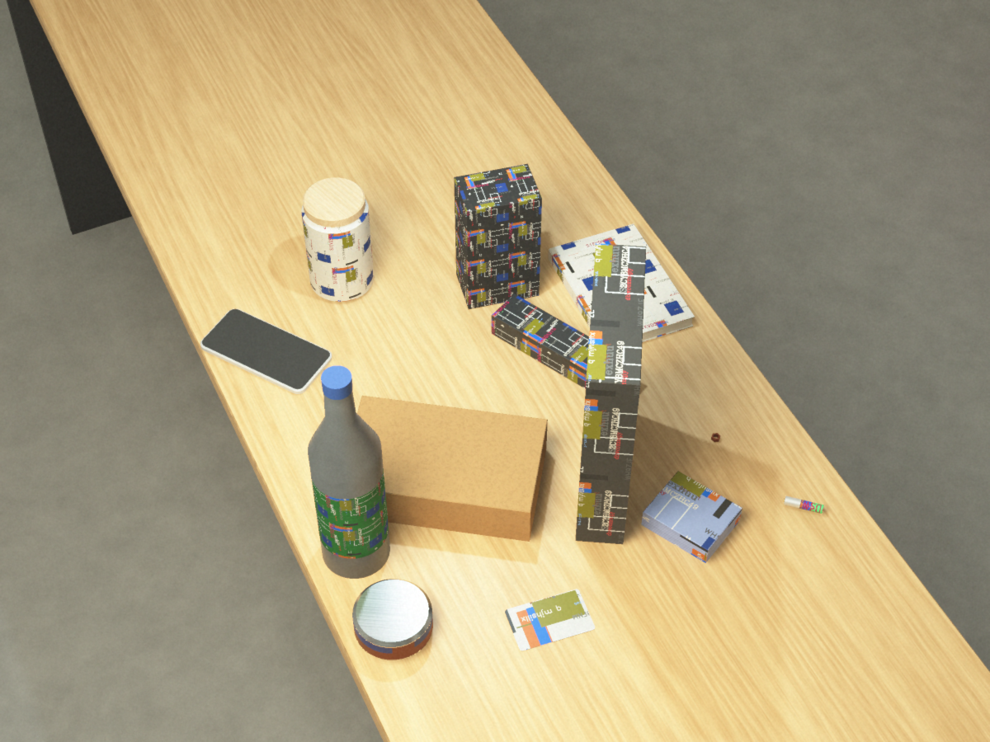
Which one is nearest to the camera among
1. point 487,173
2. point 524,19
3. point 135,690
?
point 487,173

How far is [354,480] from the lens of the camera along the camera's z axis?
65.45 inches

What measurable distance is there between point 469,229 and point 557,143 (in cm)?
36.2

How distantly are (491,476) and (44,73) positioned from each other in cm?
147.4

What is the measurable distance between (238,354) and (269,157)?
364 millimetres

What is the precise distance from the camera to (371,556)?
1.776m

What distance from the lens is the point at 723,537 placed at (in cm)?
182.1

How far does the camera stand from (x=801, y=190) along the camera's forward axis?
3257 mm

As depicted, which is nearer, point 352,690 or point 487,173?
point 487,173

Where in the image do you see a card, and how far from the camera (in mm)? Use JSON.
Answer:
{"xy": [549, 620], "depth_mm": 1765}

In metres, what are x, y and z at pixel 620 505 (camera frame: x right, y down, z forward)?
(0.136, 0.146, 1.772)

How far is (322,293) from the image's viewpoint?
6.746 ft

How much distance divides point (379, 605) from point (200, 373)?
1.302 meters

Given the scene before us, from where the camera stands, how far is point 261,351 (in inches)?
78.80

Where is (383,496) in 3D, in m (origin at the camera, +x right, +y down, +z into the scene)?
(-0.118, 0.133, 1.729)

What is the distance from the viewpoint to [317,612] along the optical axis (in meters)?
2.624

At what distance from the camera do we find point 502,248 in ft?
6.527

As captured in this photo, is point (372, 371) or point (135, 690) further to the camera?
point (135, 690)
